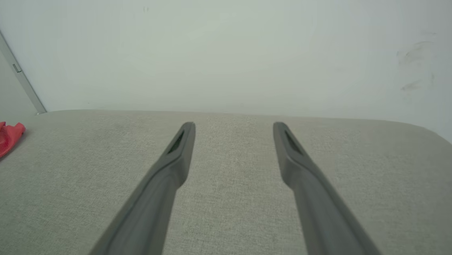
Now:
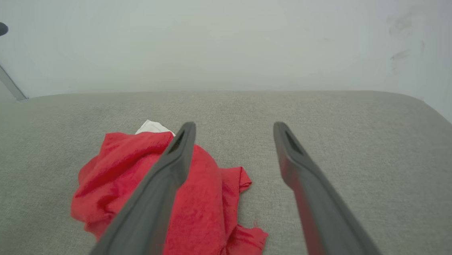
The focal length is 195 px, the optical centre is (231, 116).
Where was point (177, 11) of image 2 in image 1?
[199, 39]
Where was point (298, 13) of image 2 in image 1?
[311, 44]
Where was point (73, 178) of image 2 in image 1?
[94, 190]
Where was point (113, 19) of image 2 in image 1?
[138, 44]
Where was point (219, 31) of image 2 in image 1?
[236, 59]
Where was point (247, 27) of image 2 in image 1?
[263, 55]
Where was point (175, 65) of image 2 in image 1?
[192, 87]
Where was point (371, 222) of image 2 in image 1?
[389, 251]
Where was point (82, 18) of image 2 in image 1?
[111, 41]
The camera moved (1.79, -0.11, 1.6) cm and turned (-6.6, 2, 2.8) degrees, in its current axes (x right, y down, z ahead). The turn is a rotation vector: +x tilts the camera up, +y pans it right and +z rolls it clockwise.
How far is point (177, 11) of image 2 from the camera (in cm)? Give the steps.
Match in image 1: (199, 39)
Lens distortion: small
Without the rotation = (199, 39) rotated by (6.6, -2, -2.8) degrees = (185, 13)
Shift in x = 185 − 177 = 8 px, too small to triangulate
Estimated depth ≈ 52.1 cm
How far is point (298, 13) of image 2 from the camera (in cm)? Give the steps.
Match in image 1: (311, 44)
Lens distortion: small
Without the rotation = (311, 44) rotated by (6.6, -2, -2.8) degrees = (303, 15)
Shift in x = 303 − 298 = 5 px, too small to triangulate
Estimated depth ≈ 48.7 cm
